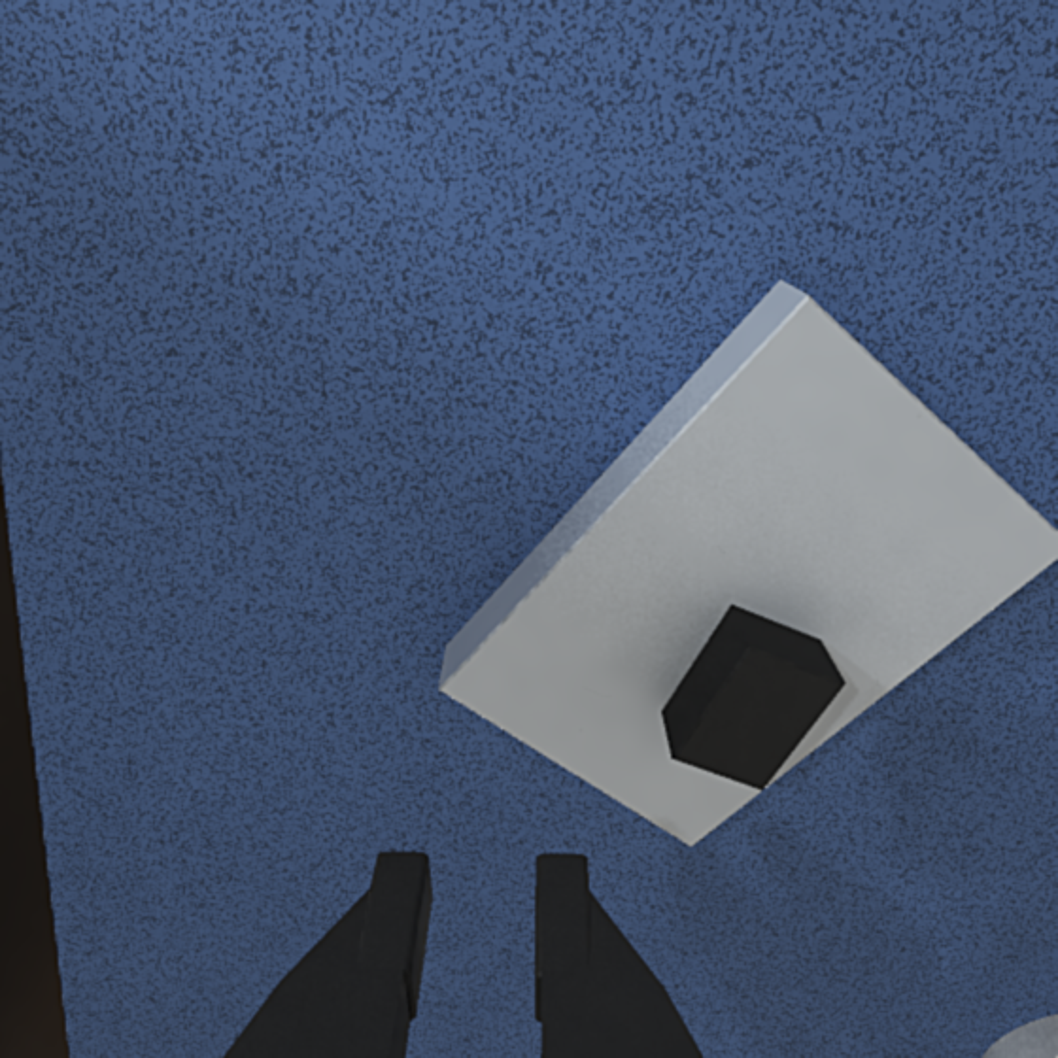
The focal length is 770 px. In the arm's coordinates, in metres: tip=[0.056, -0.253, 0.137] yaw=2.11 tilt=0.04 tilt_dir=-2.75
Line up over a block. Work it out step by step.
Block: pixel (749, 698)
Spot straight below the gripper: (508, 534)
Error right in the image ≈ 0.072 m
Error up in the image ≈ -0.028 m
Image right, in the arm's axes = (cos(yaw), sin(yaw)) = (cos(2.11), sin(2.11)) = (-0.513, 0.858)
Image up, in the arm's axes = (-sin(yaw), cos(yaw)) = (-0.858, -0.513)
Move = error right · image right + error up · image up = 0.072 · (-0.513, 0.858) + (-0.028) · (-0.858, -0.513) = (-0.013, 0.076) m
Goal = tip + move = (0.056, -0.253) + (-0.013, 0.076) = (0.043, -0.177) m
Distance to move = √((-0.013)² + 0.076²) = 0.077 m
Lined up already (within 0.02 m)? 0.077 ≥ 0.02, so no
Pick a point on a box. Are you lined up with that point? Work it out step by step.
Box: pixel (756, 526)
Spot straight below the gripper: (508, 534)
Error right in the image ≈ 0.075 m
Error up in the image ≈ 0.017 m
Image right, in the arm's axes = (cos(yaw), sin(yaw)) = (cos(2.11), sin(2.11)) = (-0.513, 0.858)
Image up, in the arm's axes = (-sin(yaw), cos(yaw)) = (-0.858, -0.513)
Move = error right · image right + error up · image up = 0.075 · (-0.513, 0.858) + 0.017 · (-0.858, -0.513) = (-0.053, 0.056) m
Goal = tip + move = (0.056, -0.253) + (-0.053, 0.056) = (0.003, -0.197) m
Distance to move = √((-0.053)² + 0.056²) = 0.077 m
Lined up (within 0.02 m)? 0.077 ≥ 0.02, so no
